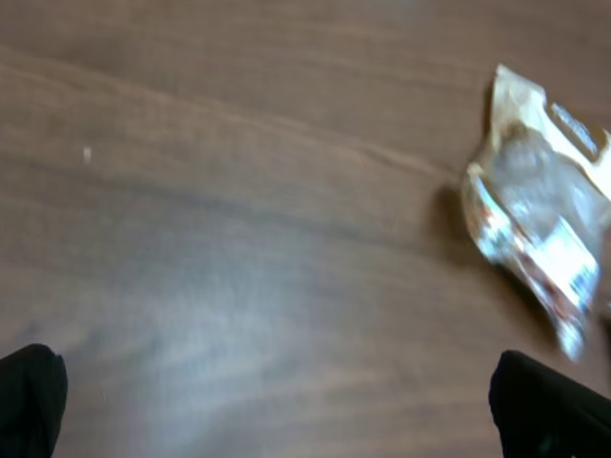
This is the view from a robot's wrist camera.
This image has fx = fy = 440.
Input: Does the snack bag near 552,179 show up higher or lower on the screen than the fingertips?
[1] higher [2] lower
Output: 1
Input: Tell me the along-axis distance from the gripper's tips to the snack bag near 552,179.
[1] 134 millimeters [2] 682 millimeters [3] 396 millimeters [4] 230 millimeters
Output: 4
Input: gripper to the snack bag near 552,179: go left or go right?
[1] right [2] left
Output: 1
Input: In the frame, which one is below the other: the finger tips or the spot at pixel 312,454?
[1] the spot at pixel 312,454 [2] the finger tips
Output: 1
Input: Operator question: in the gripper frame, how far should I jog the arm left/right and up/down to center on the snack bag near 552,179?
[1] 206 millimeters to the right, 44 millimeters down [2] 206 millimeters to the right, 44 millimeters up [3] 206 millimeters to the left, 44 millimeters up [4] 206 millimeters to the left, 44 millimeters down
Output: 1
